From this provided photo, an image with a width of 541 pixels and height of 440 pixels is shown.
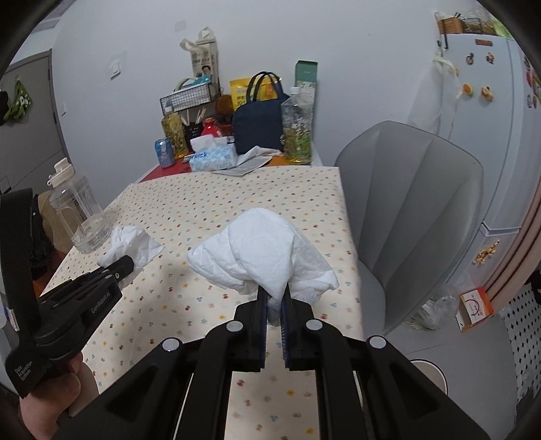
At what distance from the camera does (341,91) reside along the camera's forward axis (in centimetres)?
76.3

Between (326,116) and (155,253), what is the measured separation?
0.953 metres

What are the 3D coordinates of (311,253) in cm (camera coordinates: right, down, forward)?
(2.8, 1.4, 13.8)

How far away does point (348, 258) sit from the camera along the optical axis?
30.5cm

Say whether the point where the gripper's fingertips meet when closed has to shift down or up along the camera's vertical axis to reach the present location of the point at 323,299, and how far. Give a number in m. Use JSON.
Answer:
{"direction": "down", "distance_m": 0.051}

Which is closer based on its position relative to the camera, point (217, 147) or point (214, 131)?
point (217, 147)

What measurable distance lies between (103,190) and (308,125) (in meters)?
1.560

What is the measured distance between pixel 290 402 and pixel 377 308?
47.1 cm

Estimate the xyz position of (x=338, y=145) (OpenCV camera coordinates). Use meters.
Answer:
(0.347, -0.437, 0.944)

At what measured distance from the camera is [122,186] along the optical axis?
1.174 m

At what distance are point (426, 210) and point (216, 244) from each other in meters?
0.512

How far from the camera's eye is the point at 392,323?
45.2 centimetres

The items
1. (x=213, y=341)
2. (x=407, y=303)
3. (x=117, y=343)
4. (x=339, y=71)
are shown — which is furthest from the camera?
(x=339, y=71)

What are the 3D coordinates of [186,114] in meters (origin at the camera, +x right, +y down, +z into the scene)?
(-0.374, -0.527, 0.771)

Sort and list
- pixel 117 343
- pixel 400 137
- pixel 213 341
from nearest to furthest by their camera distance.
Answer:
pixel 213 341
pixel 117 343
pixel 400 137

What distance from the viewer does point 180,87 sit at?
743 millimetres

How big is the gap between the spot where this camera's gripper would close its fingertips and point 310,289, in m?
0.025

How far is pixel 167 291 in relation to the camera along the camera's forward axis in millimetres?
278

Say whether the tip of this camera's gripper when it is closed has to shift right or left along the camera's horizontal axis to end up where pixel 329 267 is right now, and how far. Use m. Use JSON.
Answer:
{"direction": "right", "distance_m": 0.041}

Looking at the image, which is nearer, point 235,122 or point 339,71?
point 235,122

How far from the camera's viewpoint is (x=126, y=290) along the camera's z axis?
0.278 m

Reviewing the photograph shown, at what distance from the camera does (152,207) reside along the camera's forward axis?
0.478m

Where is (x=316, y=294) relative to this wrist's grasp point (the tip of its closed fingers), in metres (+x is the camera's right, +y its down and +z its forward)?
(0.030, 0.006, 0.005)

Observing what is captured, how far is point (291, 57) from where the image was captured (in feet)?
2.245

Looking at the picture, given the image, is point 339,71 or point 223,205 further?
point 339,71

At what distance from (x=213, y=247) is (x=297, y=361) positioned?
87 mm

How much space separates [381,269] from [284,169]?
1.407ft
